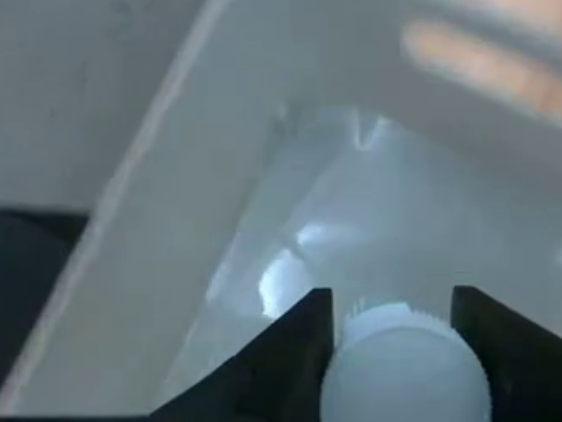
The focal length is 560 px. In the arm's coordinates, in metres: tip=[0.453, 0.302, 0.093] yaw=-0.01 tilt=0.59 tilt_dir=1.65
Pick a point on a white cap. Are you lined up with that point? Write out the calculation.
White cap: pixel (400, 366)
Spot straight below the gripper: (400, 314)
Gap right in the picture ≈ -0.001 m
Gap up in the picture ≈ -0.009 m
Picture right, in the arm's axes = (cos(yaw), sin(yaw)) = (cos(-0.01), sin(-0.01)) = (1.000, -0.010)
Picture up, in the arm's axes = (-sin(yaw), cos(yaw)) = (0.010, 1.000)
Move = gap right · picture right + gap up · picture up = -0.001 · (1.000, -0.010) + (-0.009) · (0.010, 1.000) = (-0.001, -0.009) m
Goal = tip + move = (0.453, 0.302) + (-0.001, -0.009) = (0.452, 0.293) m
Length of the move = √((-0.001)² + (-0.009)²) = 0.009 m
Lined up (within 0.02 m)? 0.009 < 0.02, so yes
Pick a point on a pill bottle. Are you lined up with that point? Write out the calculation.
Pill bottle: pixel (400, 400)
Spot straight below the gripper: (400, 314)
Gap right in the picture ≈ -0.001 m
Gap up in the picture ≈ -0.014 m
Picture right, in the arm's axes = (cos(yaw), sin(yaw)) = (cos(-0.01), sin(-0.01)) = (1.000, -0.010)
Picture up, in the arm's axes = (-sin(yaw), cos(yaw)) = (0.010, 1.000)
Move = gap right · picture right + gap up · picture up = -0.001 · (1.000, -0.010) + (-0.014) · (0.010, 1.000) = (-0.001, -0.014) m
Goal = tip + move = (0.453, 0.302) + (-0.001, -0.014) = (0.452, 0.288) m
Length of the move = √((-0.001)² + (-0.014)²) = 0.014 m
Lined up (within 0.02 m)? 0.014 < 0.02, so yes
